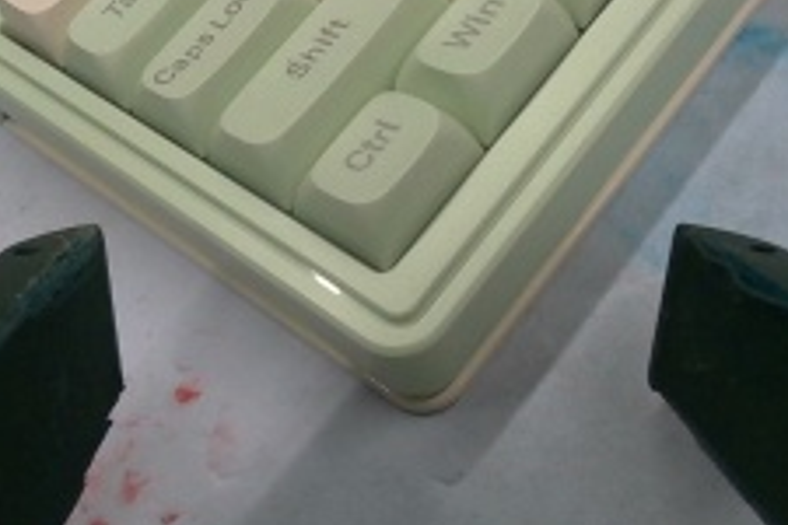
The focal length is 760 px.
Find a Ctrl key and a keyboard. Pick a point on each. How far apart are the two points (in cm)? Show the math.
Ctrl key: at (401, 155), depth ≈ 10.1 cm
Keyboard: at (365, 89), depth ≈ 11.1 cm
Offset in the image plane ≈ 1.3 cm
Depth offset = 11.1 - 10.1 = 1.0 cm
Straight-line distance = sqrt(offset in the image plane^2 + depth offset^2) = sqrt(1.3^2 + 1.0^2) = 1.6 cm
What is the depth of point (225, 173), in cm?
11.7
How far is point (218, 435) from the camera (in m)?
0.125
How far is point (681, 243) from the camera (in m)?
0.091
